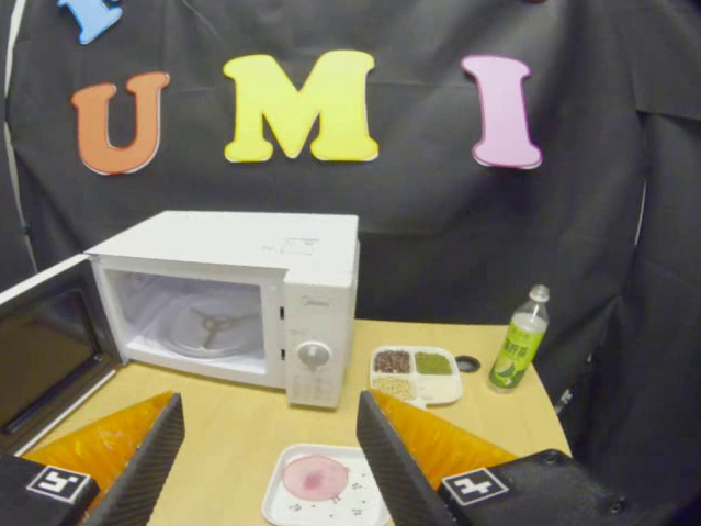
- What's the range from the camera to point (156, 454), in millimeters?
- 90 millimeters
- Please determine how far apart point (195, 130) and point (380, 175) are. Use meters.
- 0.456 meters
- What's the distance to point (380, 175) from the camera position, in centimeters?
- 77.1 centimeters
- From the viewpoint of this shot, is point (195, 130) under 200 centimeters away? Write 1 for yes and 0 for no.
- 1
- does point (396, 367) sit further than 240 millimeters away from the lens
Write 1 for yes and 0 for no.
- 1
